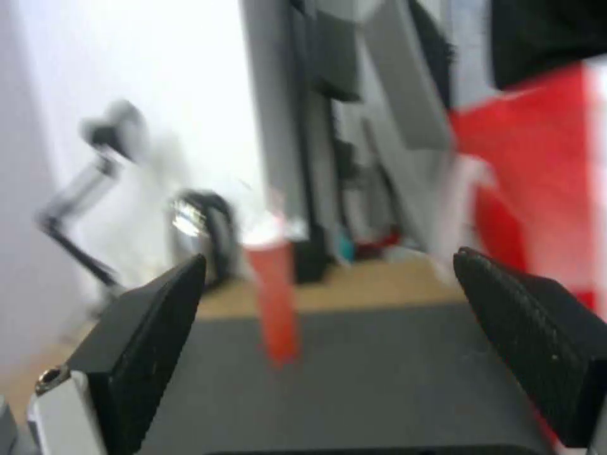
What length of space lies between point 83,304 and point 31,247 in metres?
0.250

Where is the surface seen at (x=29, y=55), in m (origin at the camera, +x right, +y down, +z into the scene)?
(-0.987, -0.472, 1.084)

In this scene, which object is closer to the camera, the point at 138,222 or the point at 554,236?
the point at 554,236

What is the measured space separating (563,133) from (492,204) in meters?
0.084

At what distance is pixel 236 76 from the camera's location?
90.2 cm

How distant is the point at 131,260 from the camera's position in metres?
1.157

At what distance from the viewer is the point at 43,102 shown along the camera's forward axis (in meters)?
1.102

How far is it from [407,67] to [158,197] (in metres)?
1.365

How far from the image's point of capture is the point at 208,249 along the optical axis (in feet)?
3.031

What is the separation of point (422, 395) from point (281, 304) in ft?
0.799

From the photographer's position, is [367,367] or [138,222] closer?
[367,367]

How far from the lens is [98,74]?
1025 mm

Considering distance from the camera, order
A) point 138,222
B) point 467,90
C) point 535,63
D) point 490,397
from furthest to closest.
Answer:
1. point 467,90
2. point 138,222
3. point 535,63
4. point 490,397

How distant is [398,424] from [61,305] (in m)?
1.338

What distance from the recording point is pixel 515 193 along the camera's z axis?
282 millimetres

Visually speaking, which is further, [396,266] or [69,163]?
[69,163]

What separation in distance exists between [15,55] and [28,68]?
4.0 cm

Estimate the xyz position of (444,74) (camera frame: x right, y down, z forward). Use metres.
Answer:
(0.832, -0.693, 1.796)

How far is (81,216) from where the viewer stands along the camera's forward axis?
117.0cm

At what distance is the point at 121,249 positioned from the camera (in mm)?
1160

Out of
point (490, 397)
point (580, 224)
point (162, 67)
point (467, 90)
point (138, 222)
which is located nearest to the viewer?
point (580, 224)

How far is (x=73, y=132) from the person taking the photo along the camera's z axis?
43.46 inches

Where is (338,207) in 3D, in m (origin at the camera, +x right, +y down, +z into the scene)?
(0.173, -0.087, 1.556)
